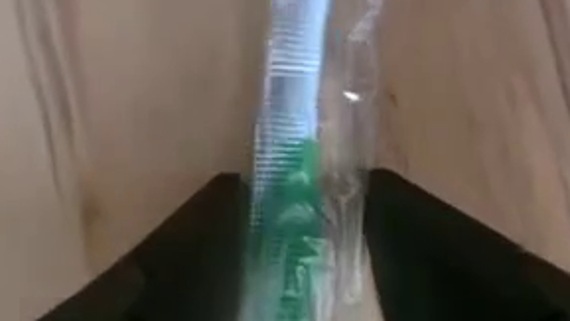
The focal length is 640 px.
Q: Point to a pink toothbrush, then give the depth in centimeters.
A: No pink toothbrush in view, so I can't say.
Q: Find a wrapped green toothbrush. Give the pixel, then the depth in centimeters.
A: (312, 67), 9 cm
